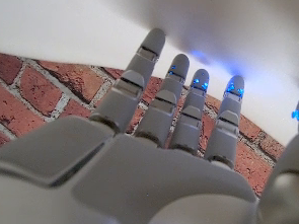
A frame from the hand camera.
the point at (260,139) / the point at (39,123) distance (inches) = 17.3
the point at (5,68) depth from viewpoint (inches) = 20.6
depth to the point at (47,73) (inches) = 19.7
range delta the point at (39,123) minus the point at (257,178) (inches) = 3.8
